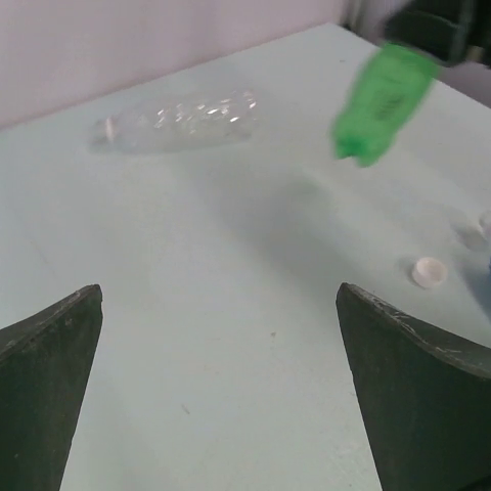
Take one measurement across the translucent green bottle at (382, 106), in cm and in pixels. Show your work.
Real size ≈ 5.5 cm
Opposite edges: (353, 88), (406, 121)
Apparent size = √((406 − 353)² + (121 − 88)²) = 62 px
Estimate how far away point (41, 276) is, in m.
0.410
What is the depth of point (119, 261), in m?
0.424
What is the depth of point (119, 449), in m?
0.313
